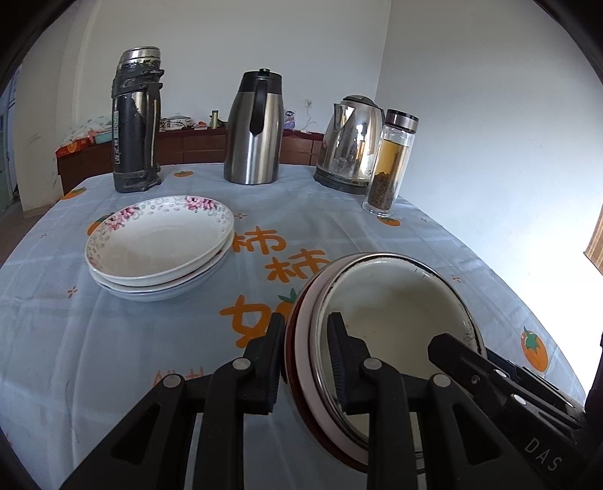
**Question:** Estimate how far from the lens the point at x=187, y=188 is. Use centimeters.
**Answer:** 42.8

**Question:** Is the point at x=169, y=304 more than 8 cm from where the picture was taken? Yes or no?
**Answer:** Yes

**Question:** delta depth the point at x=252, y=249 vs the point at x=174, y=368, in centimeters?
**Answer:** 14.2

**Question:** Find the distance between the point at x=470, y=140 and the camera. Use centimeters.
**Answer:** 121.6

